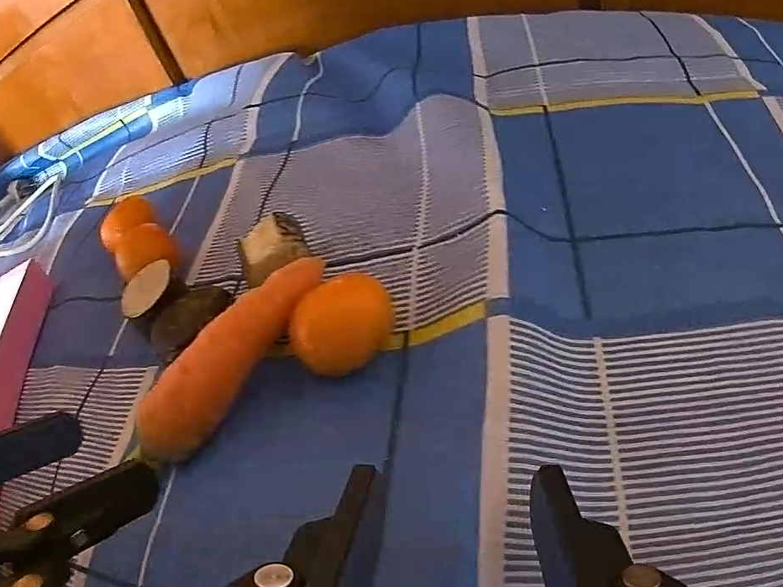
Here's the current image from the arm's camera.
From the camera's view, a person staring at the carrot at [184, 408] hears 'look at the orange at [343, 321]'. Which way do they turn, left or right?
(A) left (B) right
B
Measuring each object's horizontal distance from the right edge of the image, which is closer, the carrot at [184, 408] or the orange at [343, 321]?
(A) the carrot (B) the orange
B
